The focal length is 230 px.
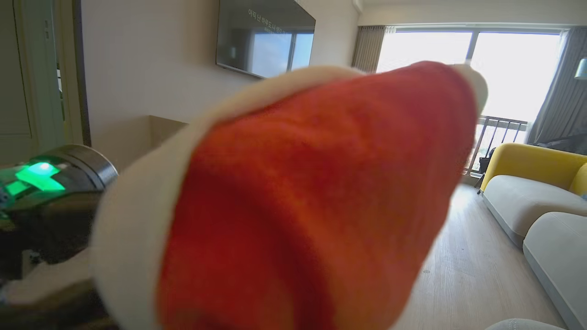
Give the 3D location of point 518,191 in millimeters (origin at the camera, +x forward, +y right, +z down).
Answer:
(1513, 1540, 181)

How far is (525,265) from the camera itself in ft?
3.923

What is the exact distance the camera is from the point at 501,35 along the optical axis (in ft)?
8.970

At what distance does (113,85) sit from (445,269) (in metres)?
1.877

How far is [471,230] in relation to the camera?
5.050ft

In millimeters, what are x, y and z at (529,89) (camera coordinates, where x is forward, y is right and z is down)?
(2650, 2864, -922)

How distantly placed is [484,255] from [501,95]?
2.618 m

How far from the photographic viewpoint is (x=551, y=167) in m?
1.865

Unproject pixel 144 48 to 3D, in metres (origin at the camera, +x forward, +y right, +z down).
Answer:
(1.193, -0.796, -0.626)

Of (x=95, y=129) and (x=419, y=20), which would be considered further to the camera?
(x=419, y=20)

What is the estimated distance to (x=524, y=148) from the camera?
6.624 ft

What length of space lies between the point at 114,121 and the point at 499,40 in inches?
161.09

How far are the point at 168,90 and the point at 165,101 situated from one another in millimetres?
68

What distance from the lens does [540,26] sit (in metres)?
2.419

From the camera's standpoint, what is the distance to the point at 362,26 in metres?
3.246

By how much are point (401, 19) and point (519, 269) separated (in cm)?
320.4

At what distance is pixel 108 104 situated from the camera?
3.696 feet

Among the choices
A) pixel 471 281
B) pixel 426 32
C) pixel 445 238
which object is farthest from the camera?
pixel 426 32

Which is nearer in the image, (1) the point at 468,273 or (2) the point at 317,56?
(1) the point at 468,273

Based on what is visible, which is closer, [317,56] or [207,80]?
[207,80]

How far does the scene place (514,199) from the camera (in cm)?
150.1

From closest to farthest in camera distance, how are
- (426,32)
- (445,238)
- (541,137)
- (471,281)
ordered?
(471,281) → (445,238) → (541,137) → (426,32)

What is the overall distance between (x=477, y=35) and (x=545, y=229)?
2.914m
